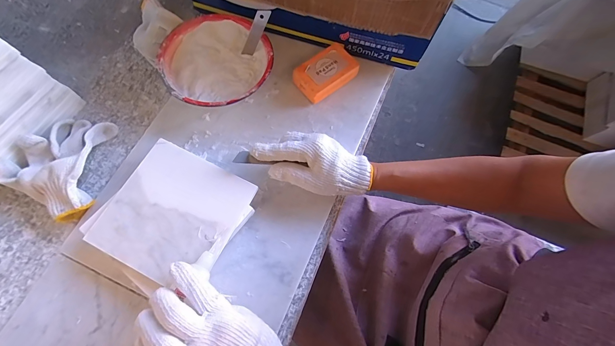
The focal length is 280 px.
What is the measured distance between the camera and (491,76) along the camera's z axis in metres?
1.313

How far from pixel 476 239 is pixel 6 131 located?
0.667 m

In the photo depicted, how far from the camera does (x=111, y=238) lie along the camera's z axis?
333 mm

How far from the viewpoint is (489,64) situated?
1.259 meters

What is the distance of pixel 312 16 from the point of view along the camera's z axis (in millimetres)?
430

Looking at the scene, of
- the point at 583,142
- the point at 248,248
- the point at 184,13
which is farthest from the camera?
the point at 583,142

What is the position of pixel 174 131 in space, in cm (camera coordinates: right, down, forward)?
(-20.6, -6.4, 43.1)

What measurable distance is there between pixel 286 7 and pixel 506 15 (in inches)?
49.46

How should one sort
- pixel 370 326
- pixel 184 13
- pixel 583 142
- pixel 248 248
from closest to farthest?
pixel 248 248, pixel 370 326, pixel 184 13, pixel 583 142

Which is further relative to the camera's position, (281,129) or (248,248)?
(281,129)

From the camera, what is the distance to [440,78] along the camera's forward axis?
1.336 metres

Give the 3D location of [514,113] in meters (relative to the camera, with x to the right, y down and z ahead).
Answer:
(0.876, -0.253, 1.186)

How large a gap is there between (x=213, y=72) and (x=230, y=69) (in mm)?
27

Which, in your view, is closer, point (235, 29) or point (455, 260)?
point (455, 260)

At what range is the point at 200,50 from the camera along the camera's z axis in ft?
1.432

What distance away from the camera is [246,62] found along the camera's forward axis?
0.440 m

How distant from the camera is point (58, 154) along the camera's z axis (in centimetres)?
39.6

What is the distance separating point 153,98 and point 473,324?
54.0cm

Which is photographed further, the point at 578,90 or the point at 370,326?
the point at 578,90

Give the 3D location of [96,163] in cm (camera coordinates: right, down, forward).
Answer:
(-31.5, -1.5, 41.8)

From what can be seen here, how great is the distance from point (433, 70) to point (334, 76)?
43.65 inches

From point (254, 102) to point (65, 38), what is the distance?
368 millimetres

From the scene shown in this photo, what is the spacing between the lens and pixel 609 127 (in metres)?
1.020
